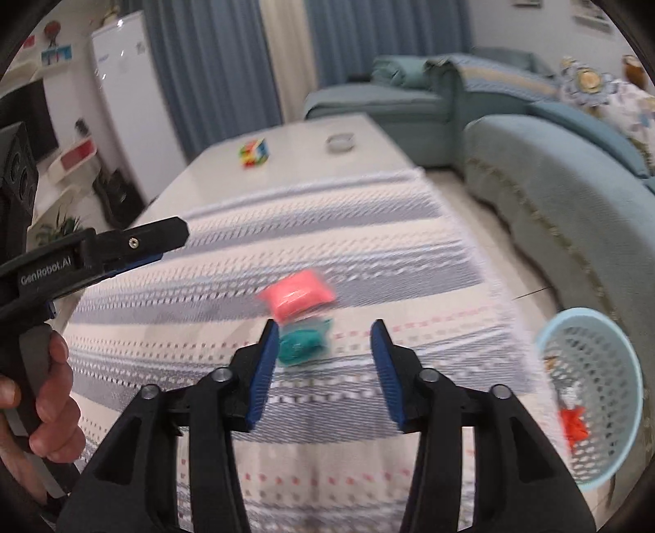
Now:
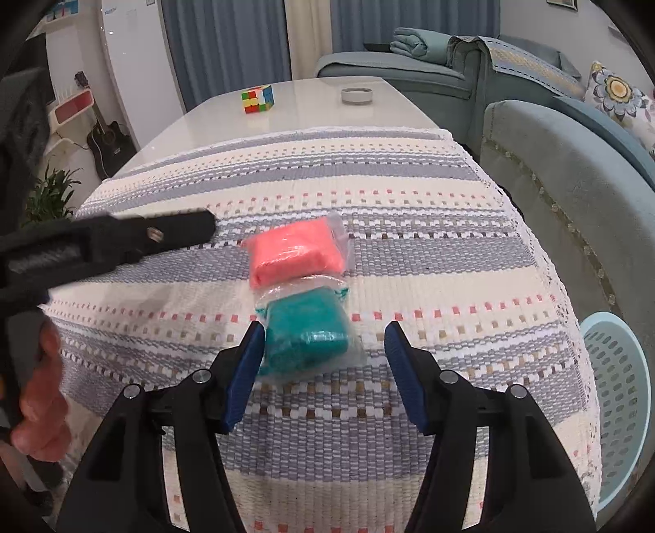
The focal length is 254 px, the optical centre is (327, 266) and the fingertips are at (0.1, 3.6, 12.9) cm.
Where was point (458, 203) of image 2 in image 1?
[420, 240]
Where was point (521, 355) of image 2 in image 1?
[465, 353]
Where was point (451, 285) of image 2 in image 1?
[406, 308]
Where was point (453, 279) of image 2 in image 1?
[408, 304]
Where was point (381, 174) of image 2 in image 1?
[360, 223]
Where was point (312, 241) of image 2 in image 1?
[305, 287]
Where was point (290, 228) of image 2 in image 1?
[289, 279]
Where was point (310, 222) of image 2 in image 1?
[304, 272]
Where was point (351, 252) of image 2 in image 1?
[334, 292]
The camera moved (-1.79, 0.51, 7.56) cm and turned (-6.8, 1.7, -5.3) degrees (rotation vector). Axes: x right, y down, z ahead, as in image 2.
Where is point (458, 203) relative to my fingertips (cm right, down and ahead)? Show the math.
Match in image 1: (420, 240)
Lens distortion: too large to triangulate
Depth ≈ 21.0 cm
Right of the camera ≈ 12.4 cm
Down from the camera ≈ -5.9 cm
From the fingertips = (right, down, depth) - fingertips = (12.4, -5.9, 21.0) - (0.1, 3.6, 12.9) = (12.3, -9.5, 8.1) cm
Between the fingers? no
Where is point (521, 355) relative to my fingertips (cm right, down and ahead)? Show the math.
Match in image 1: (465, 353)
Lens distortion: too large to triangulate
Depth ≈ 11.6 cm
Right of the camera ≈ 12.2 cm
Down from the camera ≈ 5.5 cm
From the fingertips = (right, down, depth) - fingertips = (12.2, 5.5, 11.6) - (0.1, 3.6, 12.9) = (12.1, 1.9, -1.3) cm
Between the fingers? no
